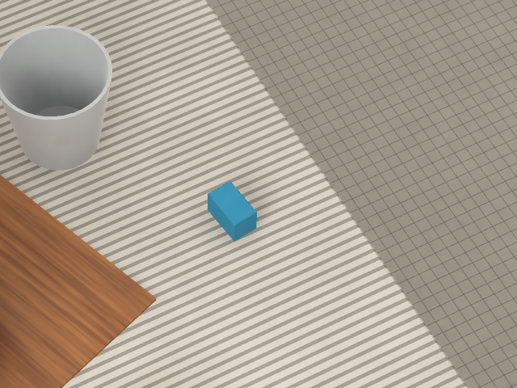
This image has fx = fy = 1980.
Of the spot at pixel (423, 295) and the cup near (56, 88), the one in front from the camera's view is the cup near (56, 88).
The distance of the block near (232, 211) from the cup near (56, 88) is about 0.6 ft.
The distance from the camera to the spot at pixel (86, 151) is 5.1 ft.
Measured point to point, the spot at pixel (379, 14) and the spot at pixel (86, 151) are 4.2 ft apart.
